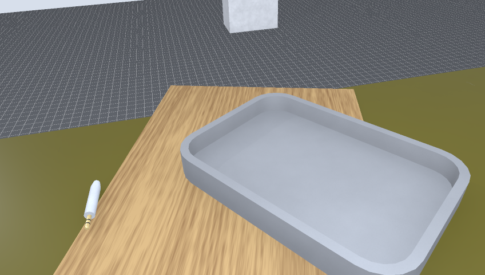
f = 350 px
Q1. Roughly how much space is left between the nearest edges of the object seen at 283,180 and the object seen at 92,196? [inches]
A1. 3

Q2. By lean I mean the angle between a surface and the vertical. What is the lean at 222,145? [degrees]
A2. 90

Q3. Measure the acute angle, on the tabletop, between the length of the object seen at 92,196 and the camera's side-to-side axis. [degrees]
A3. 79

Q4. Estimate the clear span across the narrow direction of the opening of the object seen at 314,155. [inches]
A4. 5

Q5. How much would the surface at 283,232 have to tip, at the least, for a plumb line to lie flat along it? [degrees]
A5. 0

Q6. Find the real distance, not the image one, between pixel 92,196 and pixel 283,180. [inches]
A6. 6

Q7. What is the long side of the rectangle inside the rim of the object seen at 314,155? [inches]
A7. 8

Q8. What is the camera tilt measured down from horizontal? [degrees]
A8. 35

